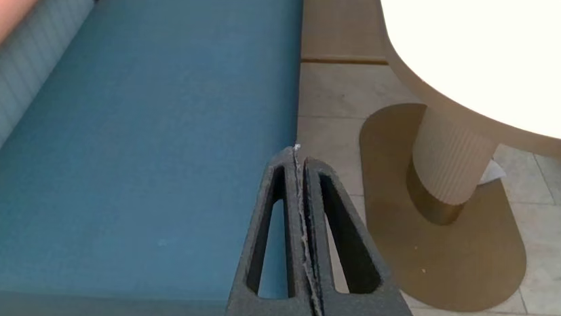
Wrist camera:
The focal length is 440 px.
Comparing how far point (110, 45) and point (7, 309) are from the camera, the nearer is point (7, 309).
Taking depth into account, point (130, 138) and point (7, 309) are 31.8cm apart.
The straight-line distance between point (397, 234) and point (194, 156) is 68.5cm.
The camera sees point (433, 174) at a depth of 114.6cm.
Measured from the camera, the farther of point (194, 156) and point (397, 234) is point (397, 234).
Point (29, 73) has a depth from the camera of 84.5cm.
